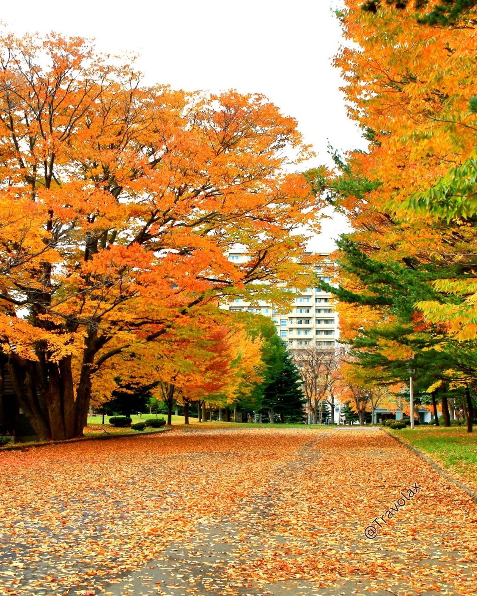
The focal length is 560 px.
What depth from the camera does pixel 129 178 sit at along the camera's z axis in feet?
58.0

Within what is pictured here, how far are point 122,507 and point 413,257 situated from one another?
10.9 metres

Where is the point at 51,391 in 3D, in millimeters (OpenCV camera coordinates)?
(-6477, 3231, 19500)

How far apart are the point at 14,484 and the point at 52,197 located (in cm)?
820

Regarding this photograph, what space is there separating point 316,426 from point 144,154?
33170mm

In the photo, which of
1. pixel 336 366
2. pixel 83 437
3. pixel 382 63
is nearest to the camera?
pixel 382 63

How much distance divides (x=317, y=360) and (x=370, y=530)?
48967 millimetres

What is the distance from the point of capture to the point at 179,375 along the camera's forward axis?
30.8 meters

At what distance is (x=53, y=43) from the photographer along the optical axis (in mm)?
16484

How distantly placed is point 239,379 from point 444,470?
27.5m

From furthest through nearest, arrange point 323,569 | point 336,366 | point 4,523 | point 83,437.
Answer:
point 336,366 > point 83,437 > point 4,523 > point 323,569

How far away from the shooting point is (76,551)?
228 inches

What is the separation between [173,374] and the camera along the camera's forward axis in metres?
27.2

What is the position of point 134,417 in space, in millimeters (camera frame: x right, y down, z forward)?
(-10106, 11548, 54562)

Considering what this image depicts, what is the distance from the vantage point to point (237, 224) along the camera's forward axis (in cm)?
1825

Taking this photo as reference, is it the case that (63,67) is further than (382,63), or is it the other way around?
(63,67)

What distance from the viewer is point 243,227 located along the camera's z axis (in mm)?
18312

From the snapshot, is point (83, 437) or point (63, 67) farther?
point (83, 437)

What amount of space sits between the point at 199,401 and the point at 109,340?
24954mm

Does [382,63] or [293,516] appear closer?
[293,516]

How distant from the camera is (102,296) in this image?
1556cm

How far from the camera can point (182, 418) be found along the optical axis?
53.4 metres

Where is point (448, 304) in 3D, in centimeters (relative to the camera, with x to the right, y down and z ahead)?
(321, 10, 863)
